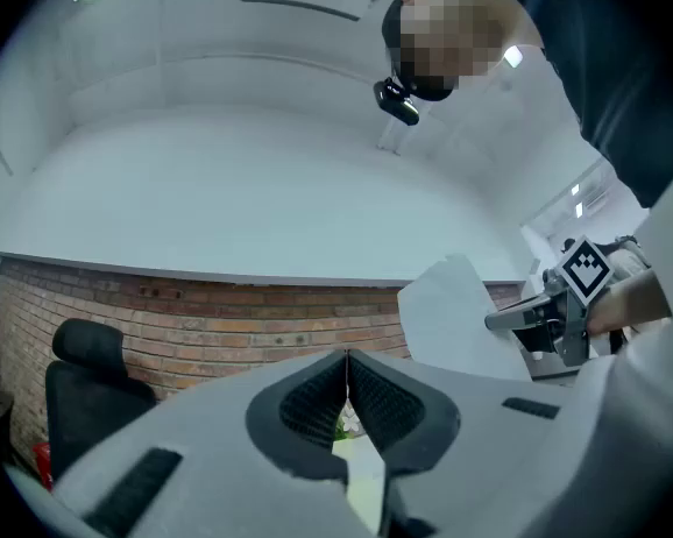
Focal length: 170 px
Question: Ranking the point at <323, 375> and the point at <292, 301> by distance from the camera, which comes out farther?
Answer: The point at <292, 301>.

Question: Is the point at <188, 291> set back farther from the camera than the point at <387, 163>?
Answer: No.

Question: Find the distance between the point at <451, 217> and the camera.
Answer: 135.5 centimeters.

